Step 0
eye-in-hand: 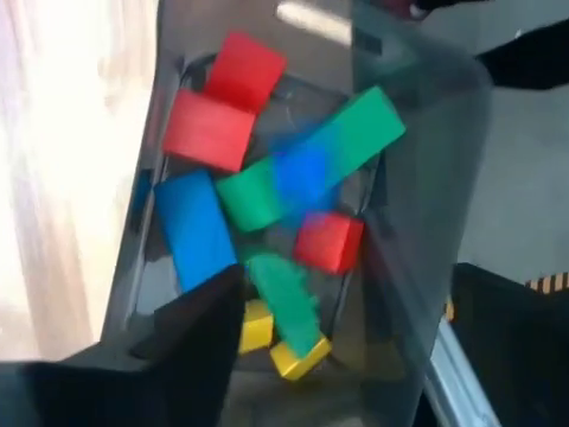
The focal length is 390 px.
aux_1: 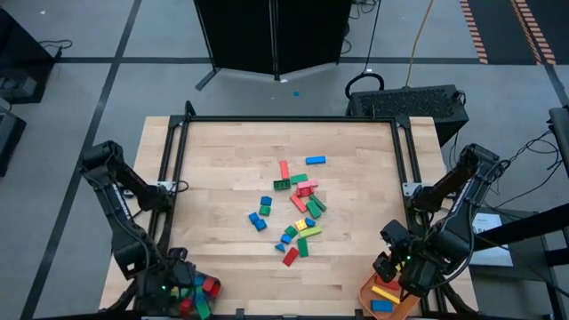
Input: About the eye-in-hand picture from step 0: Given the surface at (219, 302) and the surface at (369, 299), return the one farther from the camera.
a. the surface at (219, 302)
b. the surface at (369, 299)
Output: b.
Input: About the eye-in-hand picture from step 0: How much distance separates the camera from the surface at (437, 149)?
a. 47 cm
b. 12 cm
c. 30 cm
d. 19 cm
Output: d.
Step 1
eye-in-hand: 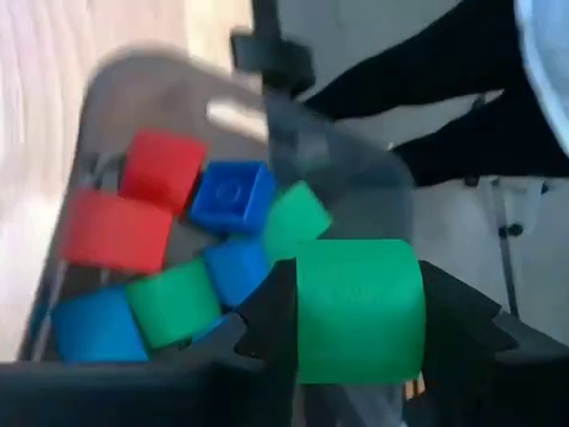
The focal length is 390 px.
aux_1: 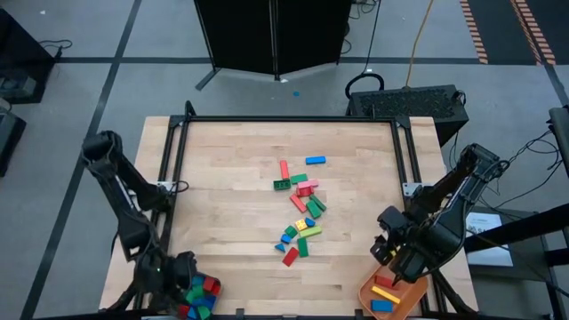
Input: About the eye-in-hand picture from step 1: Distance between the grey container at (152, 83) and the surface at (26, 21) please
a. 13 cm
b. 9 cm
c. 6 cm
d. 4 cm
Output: b.
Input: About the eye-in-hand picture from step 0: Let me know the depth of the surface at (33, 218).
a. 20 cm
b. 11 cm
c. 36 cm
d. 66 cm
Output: a.
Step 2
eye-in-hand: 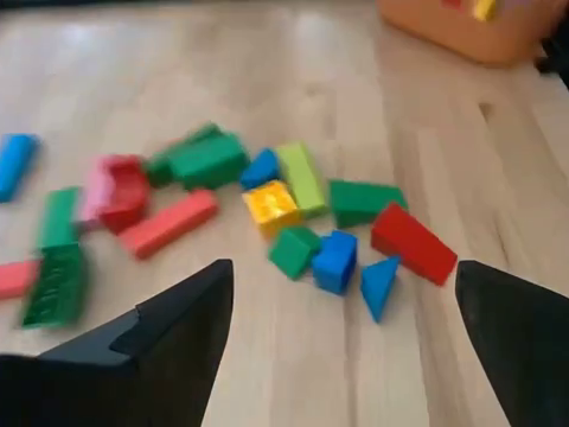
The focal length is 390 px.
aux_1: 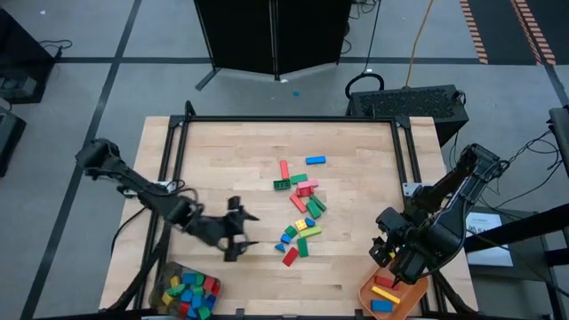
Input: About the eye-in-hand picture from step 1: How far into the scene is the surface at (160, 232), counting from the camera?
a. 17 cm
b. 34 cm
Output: a.
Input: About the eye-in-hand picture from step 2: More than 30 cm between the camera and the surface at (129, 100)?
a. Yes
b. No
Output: a.
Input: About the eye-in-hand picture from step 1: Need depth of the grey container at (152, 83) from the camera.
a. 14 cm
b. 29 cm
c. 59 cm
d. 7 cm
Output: a.
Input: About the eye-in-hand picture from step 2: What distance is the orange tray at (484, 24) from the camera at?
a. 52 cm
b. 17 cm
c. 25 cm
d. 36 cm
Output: d.
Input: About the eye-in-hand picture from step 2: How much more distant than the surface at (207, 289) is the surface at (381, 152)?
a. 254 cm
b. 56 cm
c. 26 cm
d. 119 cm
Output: c.
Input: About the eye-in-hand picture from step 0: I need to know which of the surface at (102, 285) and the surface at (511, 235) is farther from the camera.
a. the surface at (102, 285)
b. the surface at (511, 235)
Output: b.
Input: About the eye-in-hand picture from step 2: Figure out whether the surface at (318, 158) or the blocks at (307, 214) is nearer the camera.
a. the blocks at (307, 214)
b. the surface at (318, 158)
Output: a.
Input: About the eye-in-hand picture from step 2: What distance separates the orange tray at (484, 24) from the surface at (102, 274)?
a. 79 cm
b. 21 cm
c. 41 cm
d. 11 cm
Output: c.
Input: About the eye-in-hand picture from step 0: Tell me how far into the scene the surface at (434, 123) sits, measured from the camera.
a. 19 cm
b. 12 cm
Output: a.
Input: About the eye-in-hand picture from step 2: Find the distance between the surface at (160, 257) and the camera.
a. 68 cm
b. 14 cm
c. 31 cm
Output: c.
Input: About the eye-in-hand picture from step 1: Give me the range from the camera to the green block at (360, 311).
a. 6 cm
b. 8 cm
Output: b.
